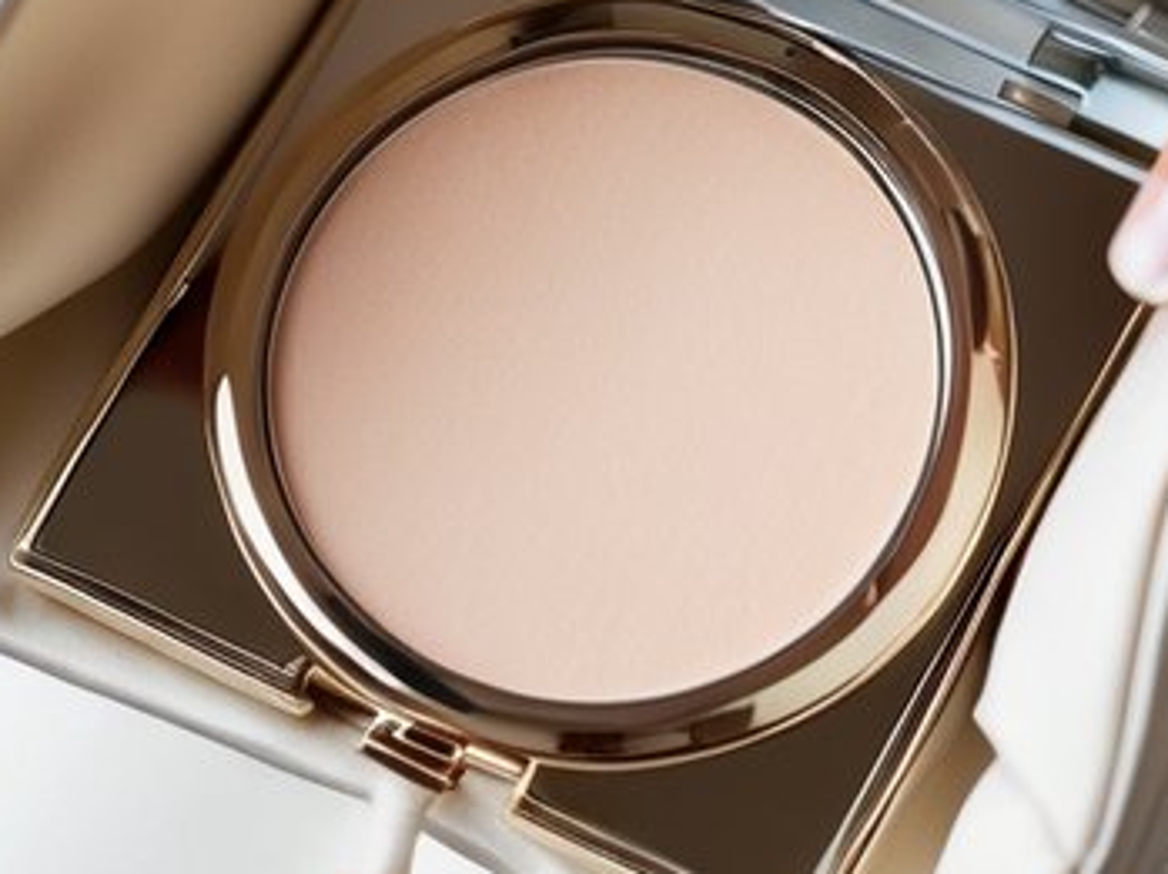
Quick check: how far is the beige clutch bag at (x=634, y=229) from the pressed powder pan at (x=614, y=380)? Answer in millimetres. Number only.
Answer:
14
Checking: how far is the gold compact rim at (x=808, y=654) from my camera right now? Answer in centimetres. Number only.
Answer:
37.9
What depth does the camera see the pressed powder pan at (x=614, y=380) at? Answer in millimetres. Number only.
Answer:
403
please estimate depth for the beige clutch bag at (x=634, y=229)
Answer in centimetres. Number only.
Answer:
40.7
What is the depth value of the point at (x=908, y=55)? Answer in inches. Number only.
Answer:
16.0
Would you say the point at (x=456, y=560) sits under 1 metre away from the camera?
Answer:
Yes
